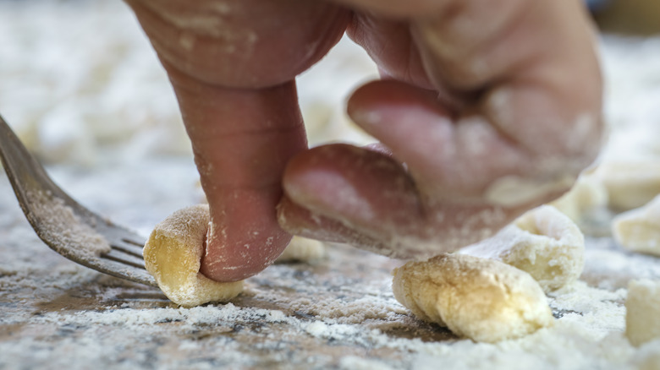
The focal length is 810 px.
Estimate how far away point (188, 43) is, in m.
0.135
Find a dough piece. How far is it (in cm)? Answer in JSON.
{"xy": [473, 296], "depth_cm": 14.4}
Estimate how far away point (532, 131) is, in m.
0.123
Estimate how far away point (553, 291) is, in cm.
17.4
